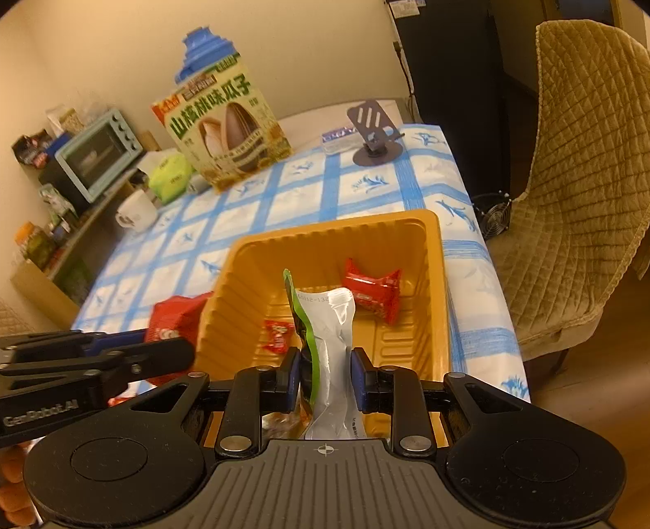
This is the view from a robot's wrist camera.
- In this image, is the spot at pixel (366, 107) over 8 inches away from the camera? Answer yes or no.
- Yes.
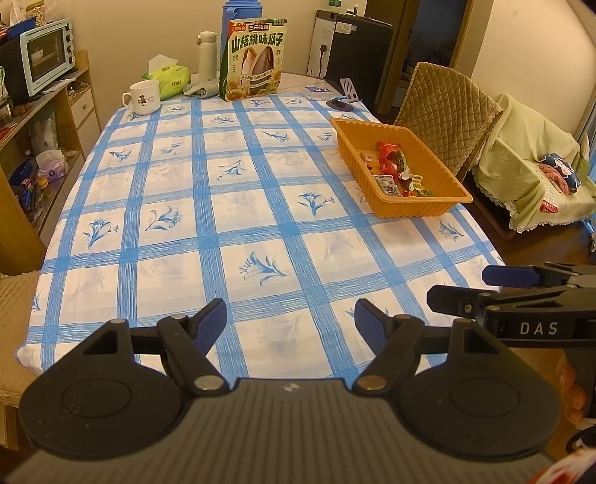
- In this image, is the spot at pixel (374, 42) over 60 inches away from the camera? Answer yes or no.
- No.
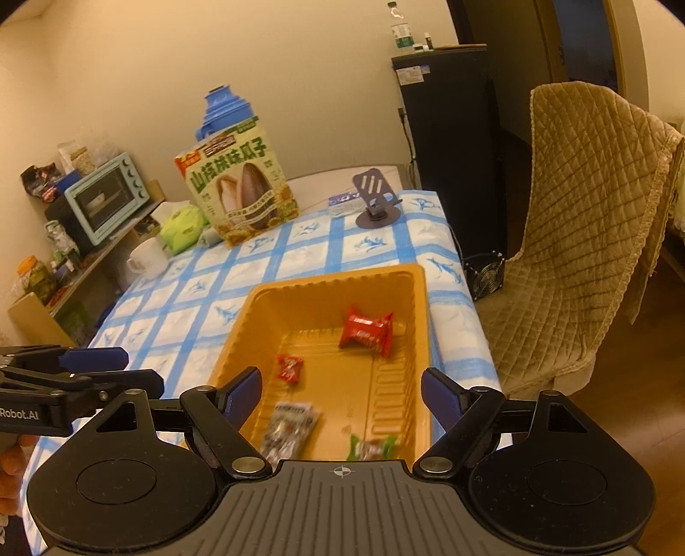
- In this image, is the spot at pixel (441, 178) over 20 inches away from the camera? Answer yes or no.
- Yes.
